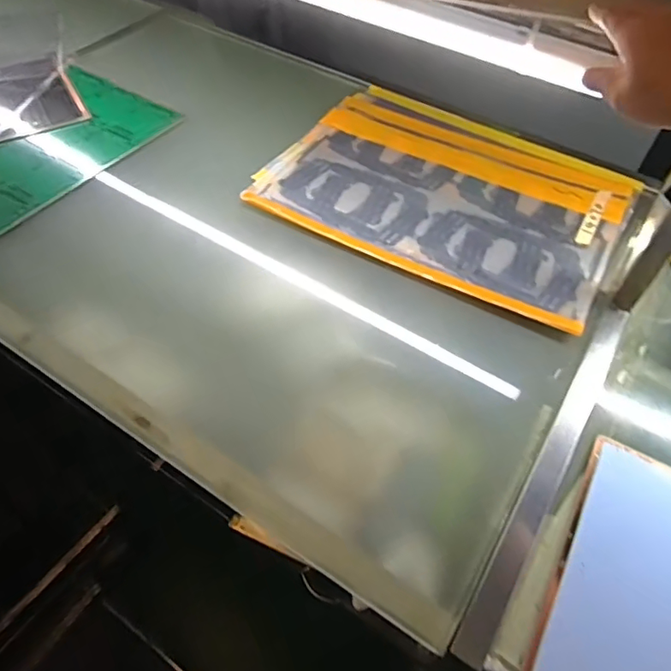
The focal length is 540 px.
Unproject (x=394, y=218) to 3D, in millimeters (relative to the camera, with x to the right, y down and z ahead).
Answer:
(89, -175, 804)

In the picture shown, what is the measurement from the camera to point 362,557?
52.3cm

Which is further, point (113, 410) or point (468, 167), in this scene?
point (468, 167)

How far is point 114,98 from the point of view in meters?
0.954

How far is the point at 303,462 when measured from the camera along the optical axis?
605 mm

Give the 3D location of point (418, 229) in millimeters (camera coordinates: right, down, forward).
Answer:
(123, -155, 791)

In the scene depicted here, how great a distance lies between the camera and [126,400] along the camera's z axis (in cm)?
60.7

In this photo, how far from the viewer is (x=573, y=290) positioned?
73.0cm

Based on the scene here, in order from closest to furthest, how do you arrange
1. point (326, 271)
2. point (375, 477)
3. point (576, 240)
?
point (375, 477) < point (576, 240) < point (326, 271)

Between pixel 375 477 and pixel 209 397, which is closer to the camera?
pixel 375 477

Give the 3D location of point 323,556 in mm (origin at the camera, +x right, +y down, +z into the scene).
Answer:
(-11, 214, 519)

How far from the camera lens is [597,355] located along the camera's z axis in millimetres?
674

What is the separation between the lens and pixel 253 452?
1.975ft

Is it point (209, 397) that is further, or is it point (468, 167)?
point (468, 167)

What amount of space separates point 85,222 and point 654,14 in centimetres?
74.4

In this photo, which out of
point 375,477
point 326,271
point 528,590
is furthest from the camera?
point 326,271

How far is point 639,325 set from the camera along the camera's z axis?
707 millimetres

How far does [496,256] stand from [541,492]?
1.129ft

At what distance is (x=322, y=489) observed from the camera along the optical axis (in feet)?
1.920

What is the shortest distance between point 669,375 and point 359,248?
16.62 inches

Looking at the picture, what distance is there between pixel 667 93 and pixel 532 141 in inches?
23.59

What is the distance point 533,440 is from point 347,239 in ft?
1.182

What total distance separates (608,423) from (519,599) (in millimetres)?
227
